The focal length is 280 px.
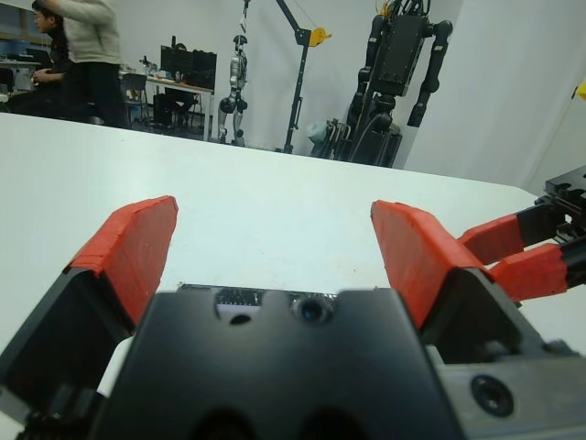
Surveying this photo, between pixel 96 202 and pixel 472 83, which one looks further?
pixel 472 83

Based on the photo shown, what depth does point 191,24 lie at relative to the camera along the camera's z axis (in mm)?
2852

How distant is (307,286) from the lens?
237 mm

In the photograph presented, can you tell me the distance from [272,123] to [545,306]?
10.705ft

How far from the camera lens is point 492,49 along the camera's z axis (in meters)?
2.371

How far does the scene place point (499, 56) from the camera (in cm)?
238.9

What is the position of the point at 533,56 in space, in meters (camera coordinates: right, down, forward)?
(2.303, -1.570, 2.368)

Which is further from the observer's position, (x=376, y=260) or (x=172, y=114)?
(x=172, y=114)

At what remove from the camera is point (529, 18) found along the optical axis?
2.242m

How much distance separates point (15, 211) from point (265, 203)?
27.2 cm

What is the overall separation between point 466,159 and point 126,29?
379.5cm

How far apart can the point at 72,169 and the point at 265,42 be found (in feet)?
10.200

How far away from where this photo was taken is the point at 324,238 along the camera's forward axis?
0.325 m

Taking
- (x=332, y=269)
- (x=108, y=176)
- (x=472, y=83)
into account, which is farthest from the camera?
(x=472, y=83)

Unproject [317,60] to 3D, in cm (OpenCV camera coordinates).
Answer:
(43.3, -182.8, 293.5)

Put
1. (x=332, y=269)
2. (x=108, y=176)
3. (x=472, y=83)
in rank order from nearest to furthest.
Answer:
1. (x=332, y=269)
2. (x=108, y=176)
3. (x=472, y=83)

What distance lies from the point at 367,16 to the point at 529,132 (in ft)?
6.473

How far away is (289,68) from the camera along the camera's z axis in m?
2.973

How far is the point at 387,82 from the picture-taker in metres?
1.844

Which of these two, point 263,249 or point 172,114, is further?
point 172,114

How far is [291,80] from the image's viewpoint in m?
3.024

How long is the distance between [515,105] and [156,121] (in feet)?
12.150

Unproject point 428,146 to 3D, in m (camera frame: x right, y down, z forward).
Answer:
(1.519, -0.856, 2.762)
